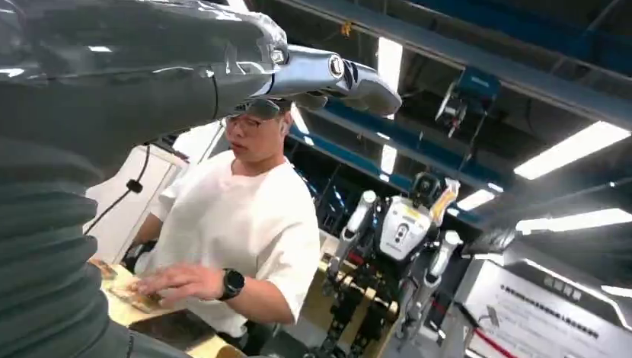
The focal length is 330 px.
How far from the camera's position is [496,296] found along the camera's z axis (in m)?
6.158

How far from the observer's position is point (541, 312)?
5918 millimetres

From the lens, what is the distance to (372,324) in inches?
80.32

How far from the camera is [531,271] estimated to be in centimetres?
615.3
